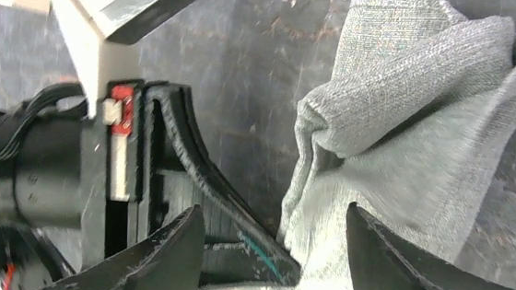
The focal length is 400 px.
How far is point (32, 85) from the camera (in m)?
0.390
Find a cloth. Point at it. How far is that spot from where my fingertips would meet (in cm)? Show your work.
Where the fingertips would meet: at (274, 214), depth: about 15.0 cm
Cloth: at (406, 124), depth: about 17.1 cm
Ahead = object depth - fingertip depth = 17.1 - 15.0 = 2.1 cm
Right of the fingertips: about 5.6 cm
Down from the fingertips: about -3.6 cm
Straight-line distance = sqrt(ahead^2 + right^2 + down^2) = sqrt(2.1^2 + 5.6^2 + (-3.6)^2) = 7.0 cm
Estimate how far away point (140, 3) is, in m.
0.157
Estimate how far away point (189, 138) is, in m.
0.190
